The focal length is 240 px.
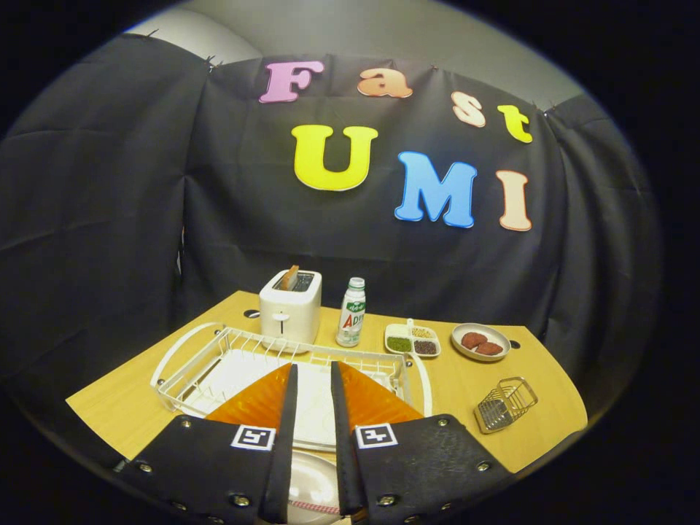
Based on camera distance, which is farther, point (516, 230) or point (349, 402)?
point (516, 230)

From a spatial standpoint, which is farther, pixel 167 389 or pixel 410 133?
pixel 410 133

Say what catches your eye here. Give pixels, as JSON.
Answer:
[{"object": "plate", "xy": [310, 485]}, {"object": "wooden bench", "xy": [121, 408]}]

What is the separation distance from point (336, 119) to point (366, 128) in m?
0.127

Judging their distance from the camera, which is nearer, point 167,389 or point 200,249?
point 167,389

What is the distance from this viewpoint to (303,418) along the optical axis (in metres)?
0.298

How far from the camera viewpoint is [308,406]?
33.0 centimetres

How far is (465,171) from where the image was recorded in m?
0.822

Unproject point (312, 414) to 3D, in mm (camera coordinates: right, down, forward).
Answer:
(-52, 284, 312)

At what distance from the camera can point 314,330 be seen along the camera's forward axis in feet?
1.758

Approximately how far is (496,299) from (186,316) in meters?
1.341

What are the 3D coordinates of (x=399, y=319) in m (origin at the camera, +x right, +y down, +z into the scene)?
(0.158, 0.202, 0.718)

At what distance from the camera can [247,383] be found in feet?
1.179

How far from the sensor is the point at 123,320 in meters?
0.522

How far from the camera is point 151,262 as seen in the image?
651 mm

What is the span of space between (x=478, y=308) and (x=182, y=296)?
125.5cm

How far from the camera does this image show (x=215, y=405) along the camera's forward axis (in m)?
0.284

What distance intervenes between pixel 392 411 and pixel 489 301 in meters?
0.985
